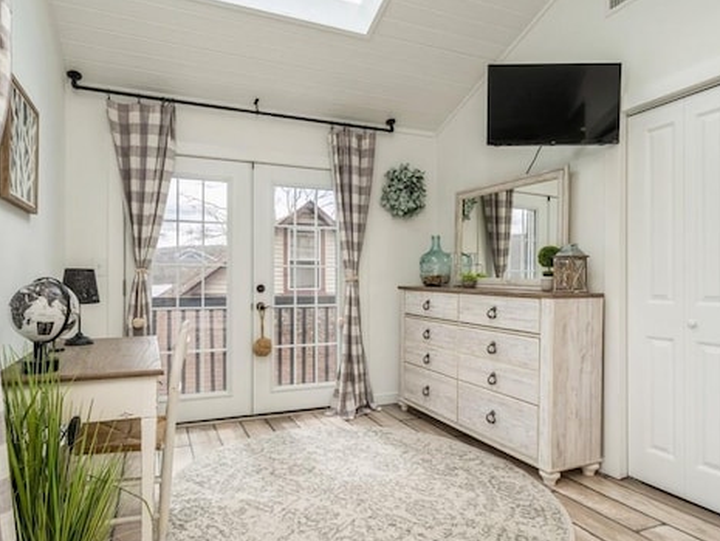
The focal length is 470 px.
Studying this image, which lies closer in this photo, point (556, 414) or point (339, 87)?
point (556, 414)

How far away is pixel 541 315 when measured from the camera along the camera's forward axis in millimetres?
2446

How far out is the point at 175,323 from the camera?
3.22m

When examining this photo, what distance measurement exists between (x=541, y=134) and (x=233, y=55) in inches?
75.8

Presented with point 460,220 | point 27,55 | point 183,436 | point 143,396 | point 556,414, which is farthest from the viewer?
point 460,220

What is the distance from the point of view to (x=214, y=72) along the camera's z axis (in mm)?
3034

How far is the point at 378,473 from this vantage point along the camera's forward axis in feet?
8.07

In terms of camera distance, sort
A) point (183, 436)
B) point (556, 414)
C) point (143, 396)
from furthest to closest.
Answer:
1. point (183, 436)
2. point (556, 414)
3. point (143, 396)

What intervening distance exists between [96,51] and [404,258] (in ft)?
8.36

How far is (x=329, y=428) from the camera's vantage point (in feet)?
10.5

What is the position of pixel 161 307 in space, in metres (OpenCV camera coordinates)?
(-1.37, 0.26, 3.17)

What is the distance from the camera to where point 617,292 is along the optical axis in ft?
8.28

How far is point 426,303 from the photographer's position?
337 cm

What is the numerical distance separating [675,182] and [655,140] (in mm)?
247

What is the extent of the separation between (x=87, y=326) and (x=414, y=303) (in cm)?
225

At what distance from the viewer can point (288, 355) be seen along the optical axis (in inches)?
139

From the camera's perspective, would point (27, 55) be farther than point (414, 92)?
No

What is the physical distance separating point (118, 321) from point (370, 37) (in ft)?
8.08

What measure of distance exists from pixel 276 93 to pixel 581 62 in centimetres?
194

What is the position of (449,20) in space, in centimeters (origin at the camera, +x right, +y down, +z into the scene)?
(56, -155, 296)

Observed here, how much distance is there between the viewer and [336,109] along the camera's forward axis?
140 inches

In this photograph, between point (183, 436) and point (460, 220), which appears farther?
point (460, 220)

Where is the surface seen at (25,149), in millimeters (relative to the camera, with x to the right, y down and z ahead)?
(-1401, -504, 1918)
